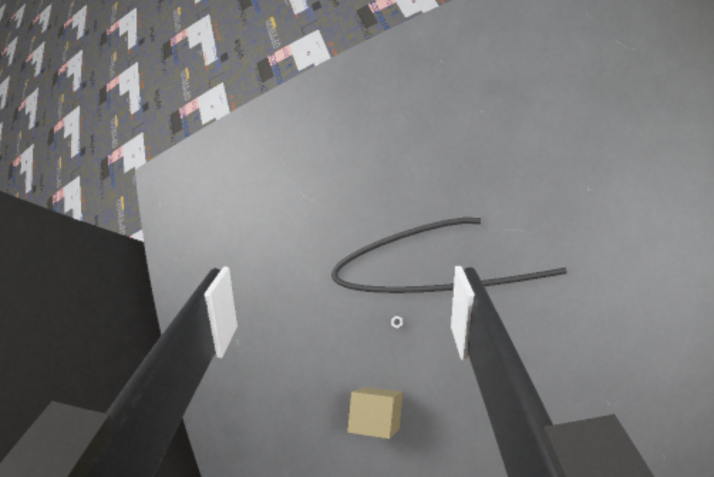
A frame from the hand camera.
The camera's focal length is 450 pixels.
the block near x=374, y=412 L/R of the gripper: right
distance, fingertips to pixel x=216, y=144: 423 millimetres
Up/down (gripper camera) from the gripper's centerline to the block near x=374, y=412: down
